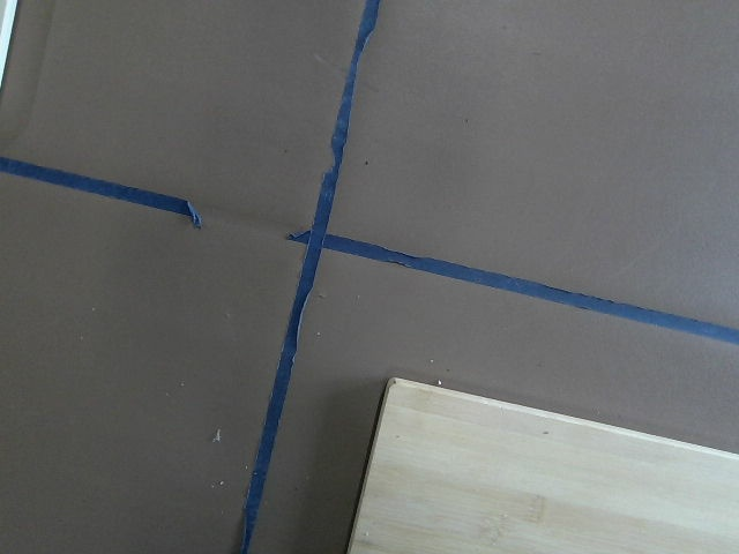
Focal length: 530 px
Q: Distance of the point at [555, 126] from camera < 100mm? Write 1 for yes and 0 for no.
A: 0
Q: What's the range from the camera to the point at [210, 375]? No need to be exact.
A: 365mm
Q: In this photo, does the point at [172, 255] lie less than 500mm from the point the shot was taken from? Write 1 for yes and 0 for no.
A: 1
